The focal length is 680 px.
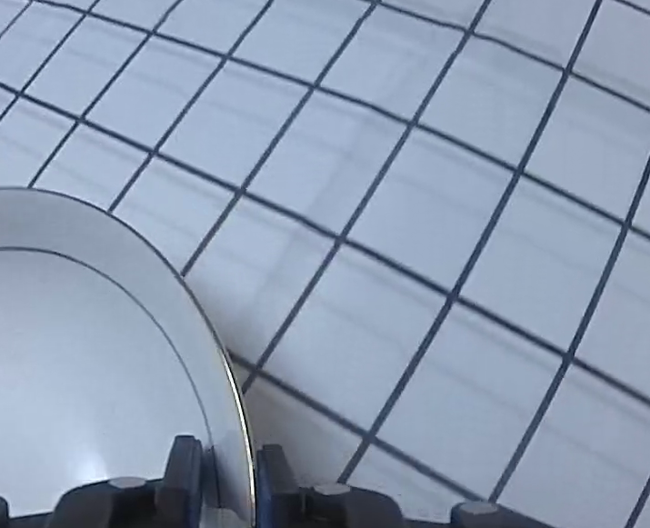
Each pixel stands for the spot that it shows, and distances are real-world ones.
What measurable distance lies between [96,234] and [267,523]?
0.099 meters

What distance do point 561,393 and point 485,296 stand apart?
0.036 m

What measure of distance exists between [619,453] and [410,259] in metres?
0.085

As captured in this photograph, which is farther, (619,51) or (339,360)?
(619,51)

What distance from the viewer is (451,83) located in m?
0.230

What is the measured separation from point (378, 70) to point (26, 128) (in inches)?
5.50

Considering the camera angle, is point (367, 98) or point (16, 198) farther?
point (367, 98)

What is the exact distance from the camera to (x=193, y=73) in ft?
0.814

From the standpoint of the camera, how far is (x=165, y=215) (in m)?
0.224

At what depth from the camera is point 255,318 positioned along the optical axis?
0.205m

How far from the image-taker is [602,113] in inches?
8.57

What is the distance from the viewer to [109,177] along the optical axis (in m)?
0.234

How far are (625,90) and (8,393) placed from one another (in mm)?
225

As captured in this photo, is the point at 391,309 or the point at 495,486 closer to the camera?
the point at 495,486

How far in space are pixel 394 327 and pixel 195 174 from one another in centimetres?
8.7

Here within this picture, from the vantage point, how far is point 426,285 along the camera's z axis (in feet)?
0.662

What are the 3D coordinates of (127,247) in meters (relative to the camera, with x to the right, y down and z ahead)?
(-0.049, -0.004, 0.164)

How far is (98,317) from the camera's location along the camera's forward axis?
6.70 inches

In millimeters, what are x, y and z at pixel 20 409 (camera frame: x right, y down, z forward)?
(-85, 41, 175)

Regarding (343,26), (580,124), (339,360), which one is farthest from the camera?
(343,26)

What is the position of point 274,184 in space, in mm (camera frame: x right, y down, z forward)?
(-17, -26, 223)

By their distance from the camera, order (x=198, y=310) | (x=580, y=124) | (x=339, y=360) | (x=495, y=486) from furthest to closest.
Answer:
(x=580, y=124), (x=339, y=360), (x=495, y=486), (x=198, y=310)

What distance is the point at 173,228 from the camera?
0.221 m
